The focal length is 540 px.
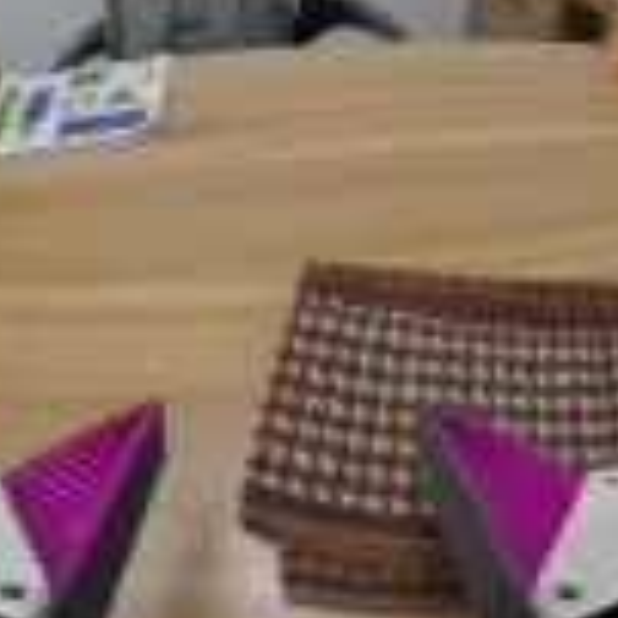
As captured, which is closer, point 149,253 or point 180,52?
point 149,253

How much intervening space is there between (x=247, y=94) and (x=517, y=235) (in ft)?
0.876

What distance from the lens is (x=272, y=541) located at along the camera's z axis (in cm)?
23.1

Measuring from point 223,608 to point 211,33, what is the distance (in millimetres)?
827

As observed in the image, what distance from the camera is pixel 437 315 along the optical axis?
0.290m

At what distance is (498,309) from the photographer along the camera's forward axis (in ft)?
0.954

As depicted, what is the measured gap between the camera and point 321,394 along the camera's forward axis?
0.262 metres

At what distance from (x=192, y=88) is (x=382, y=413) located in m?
0.355

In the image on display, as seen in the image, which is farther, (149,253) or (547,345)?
(149,253)

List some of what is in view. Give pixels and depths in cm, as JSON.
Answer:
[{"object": "round wooden tabletop", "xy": [39, 290], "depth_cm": 32.3}, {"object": "brown patterned woven towel", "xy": [510, 400], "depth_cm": 26.0}]

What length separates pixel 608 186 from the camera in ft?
1.254

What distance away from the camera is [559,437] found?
0.807 feet

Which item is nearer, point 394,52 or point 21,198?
point 21,198

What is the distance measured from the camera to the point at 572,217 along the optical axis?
362 millimetres

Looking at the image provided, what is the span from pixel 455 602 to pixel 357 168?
0.305 m

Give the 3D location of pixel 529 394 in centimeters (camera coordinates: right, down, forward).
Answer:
(11.4, 4.9, 26.2)

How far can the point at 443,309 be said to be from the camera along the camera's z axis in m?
0.291

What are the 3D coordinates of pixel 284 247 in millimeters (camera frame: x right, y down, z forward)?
(-16, -39, 347)
